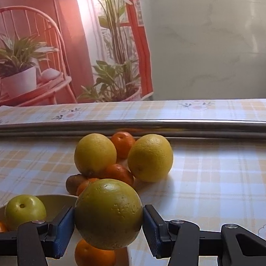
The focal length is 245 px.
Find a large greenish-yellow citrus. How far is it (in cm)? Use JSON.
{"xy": [109, 212], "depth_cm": 12.1}
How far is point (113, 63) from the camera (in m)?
1.084
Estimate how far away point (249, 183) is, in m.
0.257
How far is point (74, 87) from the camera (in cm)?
99.7
